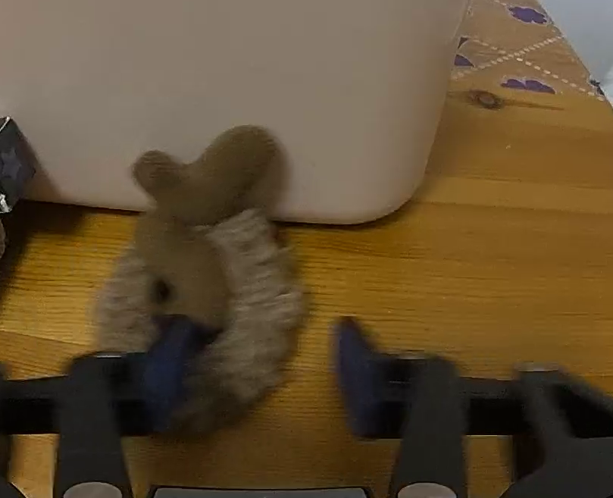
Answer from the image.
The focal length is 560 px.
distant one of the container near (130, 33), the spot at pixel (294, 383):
the spot at pixel (294, 383)
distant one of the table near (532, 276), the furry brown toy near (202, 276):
the table
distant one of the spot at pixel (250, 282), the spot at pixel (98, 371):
the spot at pixel (250, 282)
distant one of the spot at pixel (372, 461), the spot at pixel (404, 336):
the spot at pixel (404, 336)
